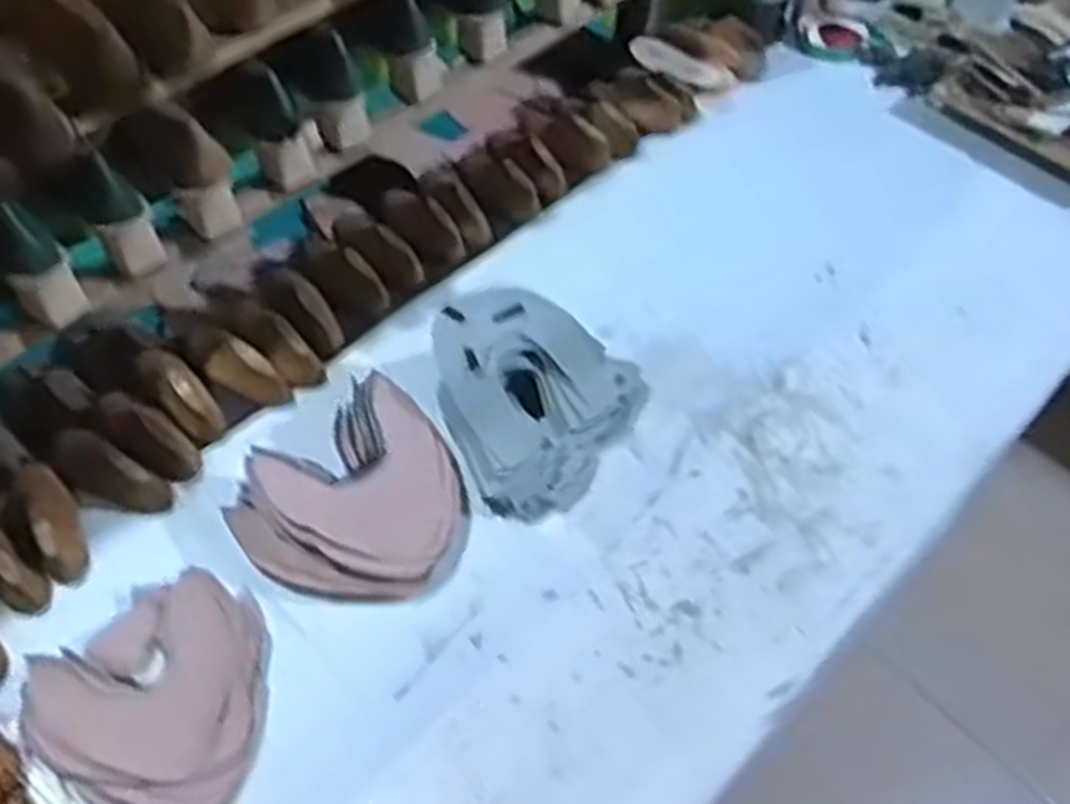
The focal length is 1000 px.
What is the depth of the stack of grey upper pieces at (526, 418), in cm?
99.4
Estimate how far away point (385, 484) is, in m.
0.911
